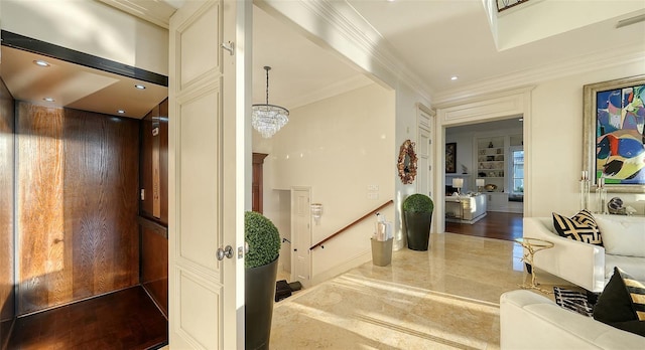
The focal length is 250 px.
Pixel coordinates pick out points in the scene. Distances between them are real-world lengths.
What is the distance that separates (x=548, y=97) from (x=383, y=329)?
4637mm

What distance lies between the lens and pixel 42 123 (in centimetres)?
265

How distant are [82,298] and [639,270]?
575 centimetres

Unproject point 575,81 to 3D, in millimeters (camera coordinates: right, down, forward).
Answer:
(3959, -1456, 3955)

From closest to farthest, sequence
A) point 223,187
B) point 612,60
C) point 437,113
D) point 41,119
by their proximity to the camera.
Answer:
point 223,187
point 41,119
point 612,60
point 437,113

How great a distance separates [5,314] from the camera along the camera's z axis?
2.16 m

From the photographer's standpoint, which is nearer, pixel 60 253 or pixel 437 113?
pixel 60 253

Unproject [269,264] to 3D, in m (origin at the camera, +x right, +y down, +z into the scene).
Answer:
(-0.35, 0.59, 1.67)

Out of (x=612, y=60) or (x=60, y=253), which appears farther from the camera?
(x=612, y=60)

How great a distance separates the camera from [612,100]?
3.68 m

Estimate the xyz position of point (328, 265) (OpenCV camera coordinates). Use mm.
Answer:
(111, 1813, 5090)

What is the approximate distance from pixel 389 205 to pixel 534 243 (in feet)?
6.07

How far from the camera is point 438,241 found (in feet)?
15.7

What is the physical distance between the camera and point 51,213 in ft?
8.84

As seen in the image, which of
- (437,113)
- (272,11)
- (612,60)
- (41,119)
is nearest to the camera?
(272,11)

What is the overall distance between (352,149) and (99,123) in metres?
3.67

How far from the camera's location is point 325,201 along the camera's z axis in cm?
522

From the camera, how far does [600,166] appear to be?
3.73m

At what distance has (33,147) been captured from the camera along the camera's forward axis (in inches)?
102

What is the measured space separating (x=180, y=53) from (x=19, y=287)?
9.32 ft

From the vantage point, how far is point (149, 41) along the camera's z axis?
2.05 m

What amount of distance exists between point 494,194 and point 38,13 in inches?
466

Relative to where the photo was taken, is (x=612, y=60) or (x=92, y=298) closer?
(x=92, y=298)
